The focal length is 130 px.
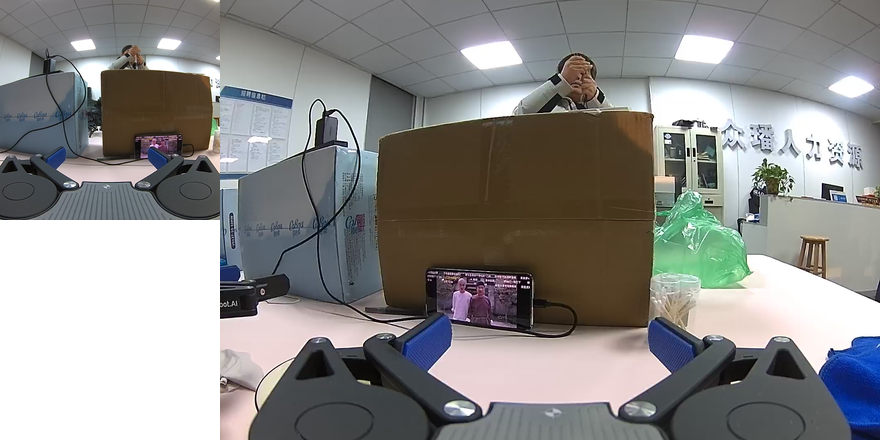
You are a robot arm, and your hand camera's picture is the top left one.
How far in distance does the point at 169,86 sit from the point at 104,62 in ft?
13.323

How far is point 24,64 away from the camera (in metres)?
2.695

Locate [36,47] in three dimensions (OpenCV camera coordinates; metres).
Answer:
(-2.048, -1.782, 2.828)

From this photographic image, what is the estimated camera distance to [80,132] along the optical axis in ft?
1.340

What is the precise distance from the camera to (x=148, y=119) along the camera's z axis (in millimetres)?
383

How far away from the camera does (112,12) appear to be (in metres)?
1.824

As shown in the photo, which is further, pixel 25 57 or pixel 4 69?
pixel 25 57

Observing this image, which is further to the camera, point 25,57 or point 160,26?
point 25,57

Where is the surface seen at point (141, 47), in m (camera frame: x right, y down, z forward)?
(0.932, -1.869, 3.356)

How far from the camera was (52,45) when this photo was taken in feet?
9.632

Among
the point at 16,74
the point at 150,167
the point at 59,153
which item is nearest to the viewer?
the point at 59,153

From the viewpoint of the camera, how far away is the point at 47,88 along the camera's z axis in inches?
14.71

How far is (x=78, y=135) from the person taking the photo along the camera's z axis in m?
0.394

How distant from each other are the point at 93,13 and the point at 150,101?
2331 millimetres

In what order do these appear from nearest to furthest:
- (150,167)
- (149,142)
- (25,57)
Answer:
(150,167), (149,142), (25,57)

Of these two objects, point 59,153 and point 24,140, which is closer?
point 59,153

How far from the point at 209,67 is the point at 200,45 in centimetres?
164.8

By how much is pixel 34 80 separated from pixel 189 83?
53.6 centimetres

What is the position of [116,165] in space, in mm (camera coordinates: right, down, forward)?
(18, 154, 328)

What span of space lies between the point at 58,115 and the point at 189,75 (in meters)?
0.462

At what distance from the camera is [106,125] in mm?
393

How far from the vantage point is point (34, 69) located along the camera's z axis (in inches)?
125.46

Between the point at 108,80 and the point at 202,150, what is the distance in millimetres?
427
